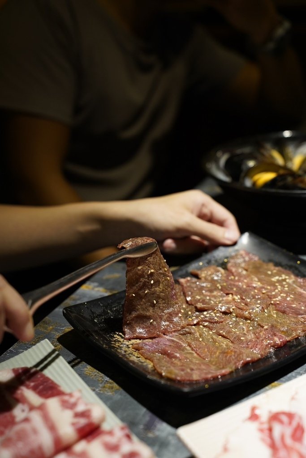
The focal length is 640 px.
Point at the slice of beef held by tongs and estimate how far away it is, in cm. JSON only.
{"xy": [149, 295], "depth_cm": 63.0}
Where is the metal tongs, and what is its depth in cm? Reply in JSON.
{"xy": [82, 274], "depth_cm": 56.9}
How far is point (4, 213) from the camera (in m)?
0.737
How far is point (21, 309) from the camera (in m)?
0.521
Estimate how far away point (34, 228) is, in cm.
73.3
